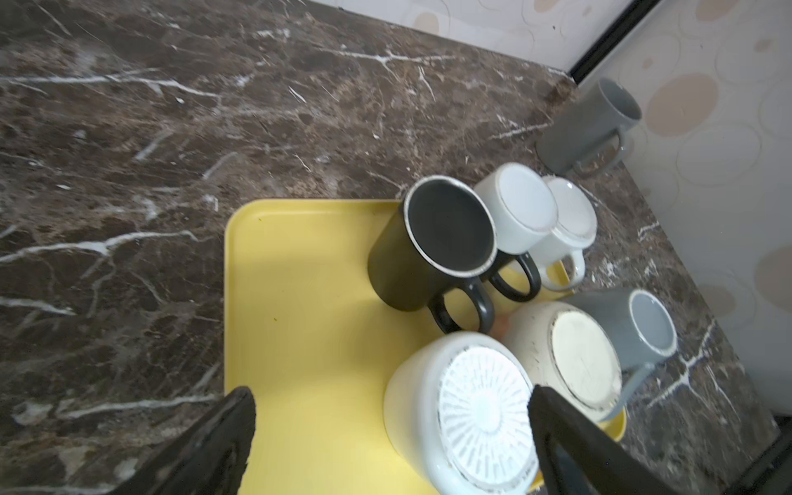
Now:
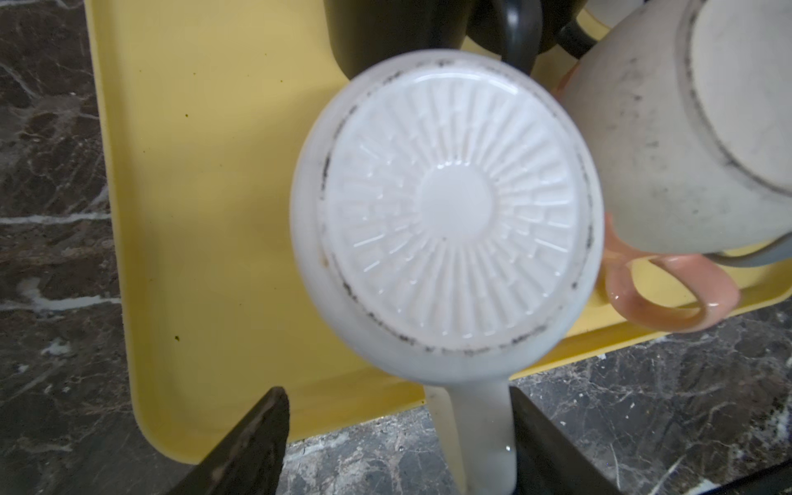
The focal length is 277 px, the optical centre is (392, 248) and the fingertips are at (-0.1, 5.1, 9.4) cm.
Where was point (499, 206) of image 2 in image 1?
[503, 417]
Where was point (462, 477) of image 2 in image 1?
out of view
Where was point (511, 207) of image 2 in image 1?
[507, 419]
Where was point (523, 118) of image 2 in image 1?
[512, 376]
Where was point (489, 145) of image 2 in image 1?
[499, 386]
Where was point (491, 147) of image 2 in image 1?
[500, 386]
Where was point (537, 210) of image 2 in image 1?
[517, 422]
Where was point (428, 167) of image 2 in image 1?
[476, 391]
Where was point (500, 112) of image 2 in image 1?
[504, 371]
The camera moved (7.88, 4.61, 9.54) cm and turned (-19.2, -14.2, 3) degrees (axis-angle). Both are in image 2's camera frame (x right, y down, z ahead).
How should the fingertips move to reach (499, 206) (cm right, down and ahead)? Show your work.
In image 1: (503, 417)
Lens distortion: small, but non-square pixels can throw off triangulation
Depth ≈ 7.5 cm
Right of the camera = (x - centre x) * depth / focal length = (499 - 392) * 7.5 / 277 = 2.9 cm
Down from the camera = (y - centre y) * depth / focal length = (206 - 248) * 7.5 / 277 = -1.1 cm
From the fingertips = (right, down, depth) - fingertips = (2.9, -1.1, 7.5) - (-0.1, 5.1, 9.4) = (3.0, -6.2, -1.9) cm
Is that point where the fingertips would close? no
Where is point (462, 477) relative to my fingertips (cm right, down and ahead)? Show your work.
In image 1: out of view, so can't triangulate
Depth ≈ 7.5 cm
Right of the camera ≈ 1.9 cm
Down from the camera ≈ 5.8 cm
From the fingertips = (right, down, depth) - fingertips = (1.9, 5.8, 7.5) - (-0.1, 5.1, 9.4) = (2.0, 0.7, -1.9) cm
Is that point where the fingertips would close? yes
